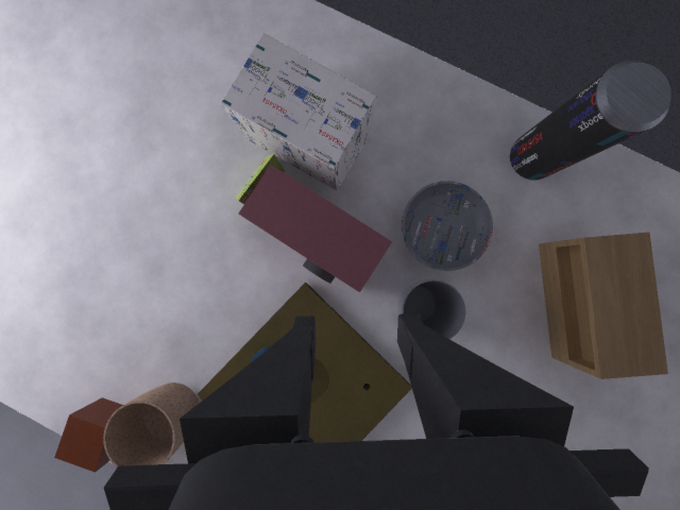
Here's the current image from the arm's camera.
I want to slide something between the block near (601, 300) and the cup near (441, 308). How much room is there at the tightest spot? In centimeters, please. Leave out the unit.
11.1
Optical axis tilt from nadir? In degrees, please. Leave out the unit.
3
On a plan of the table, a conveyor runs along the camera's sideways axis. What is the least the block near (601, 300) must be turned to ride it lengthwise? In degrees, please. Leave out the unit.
85
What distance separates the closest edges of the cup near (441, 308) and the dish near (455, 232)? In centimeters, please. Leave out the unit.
1.6
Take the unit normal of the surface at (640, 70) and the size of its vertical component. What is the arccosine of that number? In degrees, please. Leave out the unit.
0
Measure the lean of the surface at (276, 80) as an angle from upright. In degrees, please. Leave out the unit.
90
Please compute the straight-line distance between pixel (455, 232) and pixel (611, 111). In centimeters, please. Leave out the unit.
16.3
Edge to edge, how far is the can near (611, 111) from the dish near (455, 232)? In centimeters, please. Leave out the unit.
5.4
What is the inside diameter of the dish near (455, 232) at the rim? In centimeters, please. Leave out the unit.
9.1
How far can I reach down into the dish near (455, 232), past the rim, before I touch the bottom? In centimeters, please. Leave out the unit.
1.5
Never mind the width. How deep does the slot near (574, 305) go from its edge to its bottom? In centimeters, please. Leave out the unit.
1.3
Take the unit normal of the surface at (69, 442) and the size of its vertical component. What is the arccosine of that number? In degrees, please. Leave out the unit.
0
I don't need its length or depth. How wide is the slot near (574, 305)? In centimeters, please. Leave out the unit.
3.4
